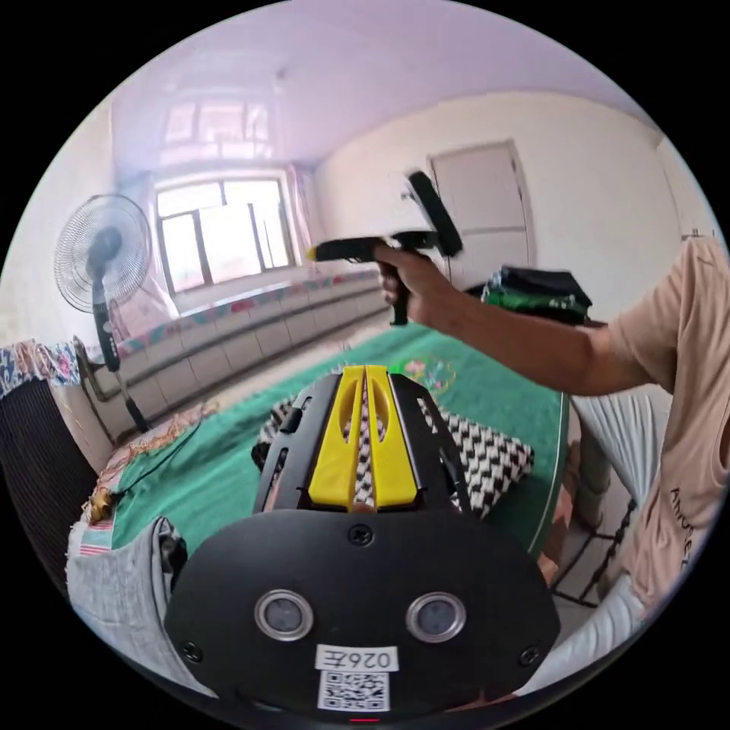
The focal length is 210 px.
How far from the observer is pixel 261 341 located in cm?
130.6

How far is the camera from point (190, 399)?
3.423 ft

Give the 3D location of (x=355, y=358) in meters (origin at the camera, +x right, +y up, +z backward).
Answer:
(-0.050, 0.051, -0.804)

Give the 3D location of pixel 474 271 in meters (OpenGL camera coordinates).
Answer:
(1.291, 1.224, -2.245)

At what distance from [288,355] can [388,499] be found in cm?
154.1

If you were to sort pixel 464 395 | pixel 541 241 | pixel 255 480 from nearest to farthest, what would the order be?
pixel 255 480
pixel 464 395
pixel 541 241

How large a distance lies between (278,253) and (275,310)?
7.828 ft

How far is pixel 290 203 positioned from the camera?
2.730 m

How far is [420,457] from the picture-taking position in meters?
0.074

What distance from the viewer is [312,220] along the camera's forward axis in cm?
302.6

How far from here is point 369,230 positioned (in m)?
2.821

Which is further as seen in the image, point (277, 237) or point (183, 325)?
point (277, 237)

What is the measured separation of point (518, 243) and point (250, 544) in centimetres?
281.8

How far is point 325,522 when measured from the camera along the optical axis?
0.160 ft

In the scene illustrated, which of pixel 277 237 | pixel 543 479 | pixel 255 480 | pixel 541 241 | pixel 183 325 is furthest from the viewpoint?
pixel 277 237

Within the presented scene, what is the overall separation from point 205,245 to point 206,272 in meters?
0.417

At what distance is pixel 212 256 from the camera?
2.288 m

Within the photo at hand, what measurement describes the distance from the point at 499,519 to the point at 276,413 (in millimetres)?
508

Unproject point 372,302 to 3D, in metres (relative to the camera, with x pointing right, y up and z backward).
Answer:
(0.041, 0.669, -1.992)

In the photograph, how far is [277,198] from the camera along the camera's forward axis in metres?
2.658

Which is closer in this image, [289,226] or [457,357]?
[457,357]

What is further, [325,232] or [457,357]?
[325,232]

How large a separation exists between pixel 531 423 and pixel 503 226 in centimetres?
250.0
